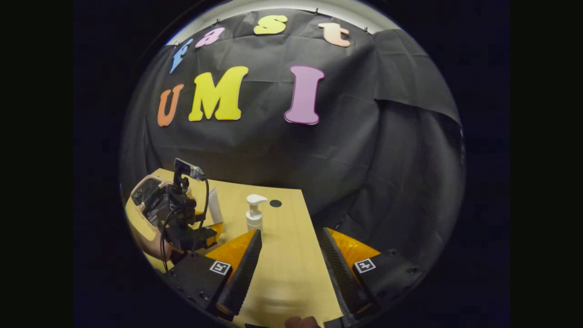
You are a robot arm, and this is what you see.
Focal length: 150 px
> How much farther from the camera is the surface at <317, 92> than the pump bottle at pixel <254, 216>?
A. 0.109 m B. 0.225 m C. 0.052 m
B
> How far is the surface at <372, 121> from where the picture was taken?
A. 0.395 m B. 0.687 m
B
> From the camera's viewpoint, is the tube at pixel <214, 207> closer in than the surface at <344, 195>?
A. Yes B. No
A
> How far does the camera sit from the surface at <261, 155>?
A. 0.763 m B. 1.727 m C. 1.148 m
A
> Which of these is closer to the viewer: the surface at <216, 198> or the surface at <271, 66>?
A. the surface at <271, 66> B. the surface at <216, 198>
B
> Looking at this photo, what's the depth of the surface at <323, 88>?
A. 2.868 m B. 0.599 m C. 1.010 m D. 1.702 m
B
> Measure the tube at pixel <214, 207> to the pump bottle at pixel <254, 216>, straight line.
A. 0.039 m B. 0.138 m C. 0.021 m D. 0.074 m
B
